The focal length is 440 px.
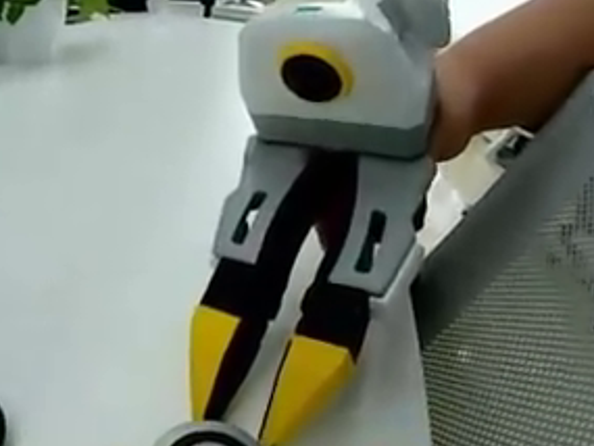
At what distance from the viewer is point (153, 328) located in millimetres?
194

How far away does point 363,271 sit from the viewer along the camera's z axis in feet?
0.530

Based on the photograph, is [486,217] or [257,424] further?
[486,217]

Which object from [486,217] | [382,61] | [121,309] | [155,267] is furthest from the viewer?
[486,217]

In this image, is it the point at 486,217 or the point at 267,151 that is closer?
the point at 267,151

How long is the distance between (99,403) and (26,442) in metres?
0.035

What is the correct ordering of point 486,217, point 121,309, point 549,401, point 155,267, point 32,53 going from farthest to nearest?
point 32,53
point 486,217
point 155,267
point 121,309
point 549,401

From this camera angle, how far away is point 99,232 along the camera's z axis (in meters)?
0.250

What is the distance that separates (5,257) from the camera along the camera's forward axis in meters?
0.209

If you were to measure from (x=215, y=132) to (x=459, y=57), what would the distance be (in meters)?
0.264

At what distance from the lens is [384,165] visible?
6.97 inches

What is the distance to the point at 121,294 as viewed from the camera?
0.682 ft

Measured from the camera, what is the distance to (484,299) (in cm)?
24.6

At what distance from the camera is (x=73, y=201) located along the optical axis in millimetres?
275

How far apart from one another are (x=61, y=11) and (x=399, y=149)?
768 mm

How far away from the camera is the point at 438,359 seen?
249 mm

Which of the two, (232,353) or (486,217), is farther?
(486,217)

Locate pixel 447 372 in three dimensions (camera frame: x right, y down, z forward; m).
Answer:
(0.088, 0.084, 0.234)

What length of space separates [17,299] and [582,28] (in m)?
0.362

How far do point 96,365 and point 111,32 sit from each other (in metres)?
1.088

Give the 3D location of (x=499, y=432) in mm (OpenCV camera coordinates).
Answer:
(98, 95, 176)

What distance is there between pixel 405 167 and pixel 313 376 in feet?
0.292

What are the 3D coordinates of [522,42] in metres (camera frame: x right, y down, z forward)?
(0.141, -0.113, 0.233)
